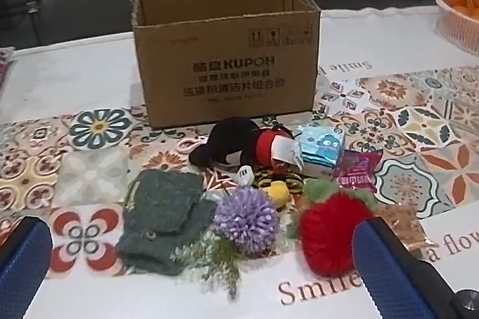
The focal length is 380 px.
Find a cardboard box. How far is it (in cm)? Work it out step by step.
Pixel: (228, 54)
Opposite edges: (136, 62), (319, 42)
Apparent size = sqrt((319 - 136)^2 + (62 - 42)^2) = 184 px
Real size ≈ 22.9 cm
Distance = focal length * real size / apparent size = 380 * 22.9 / 184 = 47.3 cm
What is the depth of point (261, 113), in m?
0.521
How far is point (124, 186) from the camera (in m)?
0.441
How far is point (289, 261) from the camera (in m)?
0.341
